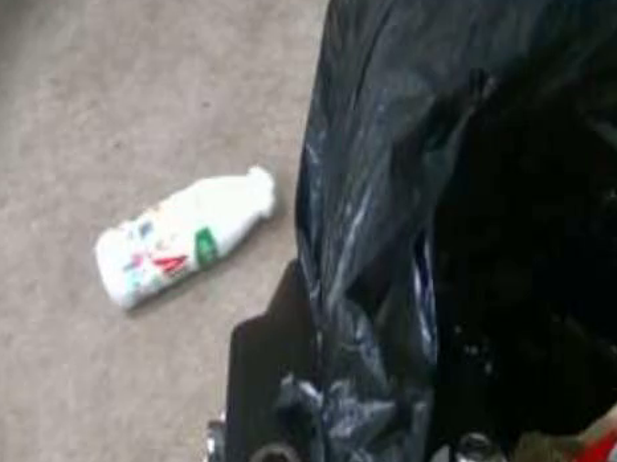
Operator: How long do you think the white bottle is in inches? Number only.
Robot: 6.0
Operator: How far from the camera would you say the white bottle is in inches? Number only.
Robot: 19.9
